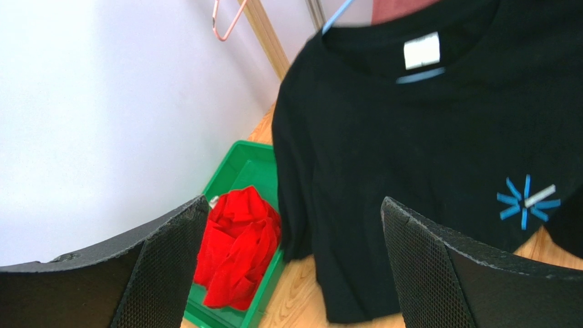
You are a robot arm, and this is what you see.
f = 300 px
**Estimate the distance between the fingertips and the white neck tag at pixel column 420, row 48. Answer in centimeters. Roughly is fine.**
24 cm.

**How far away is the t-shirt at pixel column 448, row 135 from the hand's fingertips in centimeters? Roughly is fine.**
27 cm.

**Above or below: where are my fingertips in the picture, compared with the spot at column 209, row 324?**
Above.

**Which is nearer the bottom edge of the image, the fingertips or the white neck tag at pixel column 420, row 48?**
The fingertips.

